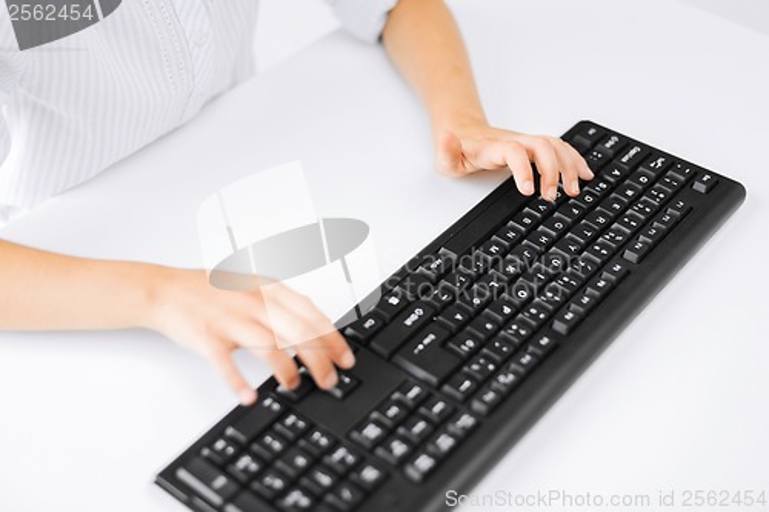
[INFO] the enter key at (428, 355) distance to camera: 93.7 centimeters.
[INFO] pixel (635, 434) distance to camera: 93.5 centimeters.
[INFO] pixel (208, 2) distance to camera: 127.3 centimeters.
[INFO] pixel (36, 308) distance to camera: 98.8 centimeters.
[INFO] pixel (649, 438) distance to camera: 93.2 centimeters.
